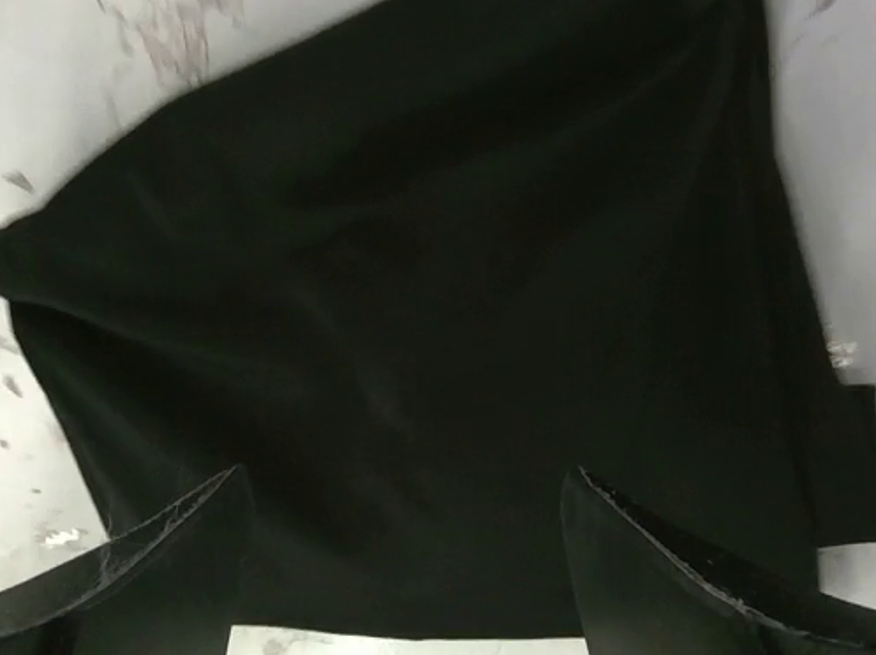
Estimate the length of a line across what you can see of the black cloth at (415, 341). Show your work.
Actual size ~ 17.4 cm
Opposite edges: (334, 26), (492, 637)
Size in pixels = sqrt((492 - 334)**2 + (637 - 26)**2) = 631 px
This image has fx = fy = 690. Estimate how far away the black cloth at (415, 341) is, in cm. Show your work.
Depth = focal length * actual size / size in pixels = 690 * 17.4 / 631 = 19.0 cm
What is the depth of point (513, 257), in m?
0.17
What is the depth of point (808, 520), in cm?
16.3
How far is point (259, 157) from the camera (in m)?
0.18
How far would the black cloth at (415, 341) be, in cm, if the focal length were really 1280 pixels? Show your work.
Depth = focal length * actual size / size in pixels = 1280 * 17.4 / 631 = 35.3 cm
